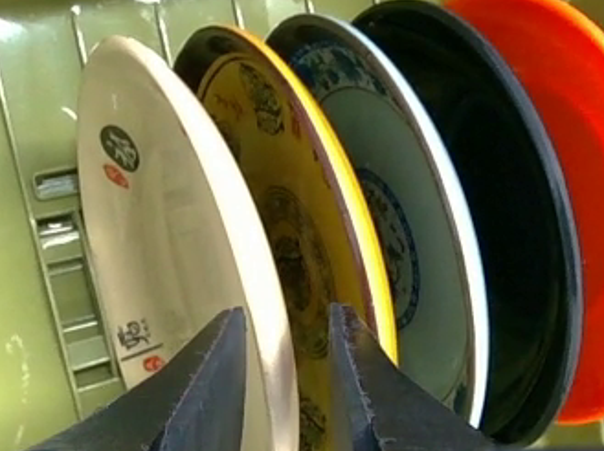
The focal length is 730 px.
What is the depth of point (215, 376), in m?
0.115
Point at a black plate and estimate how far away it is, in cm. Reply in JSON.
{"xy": [478, 105], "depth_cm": 19.0}
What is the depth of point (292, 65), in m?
0.224
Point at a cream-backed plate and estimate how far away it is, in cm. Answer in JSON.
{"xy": [388, 134], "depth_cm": 18.7}
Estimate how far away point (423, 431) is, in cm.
8.3
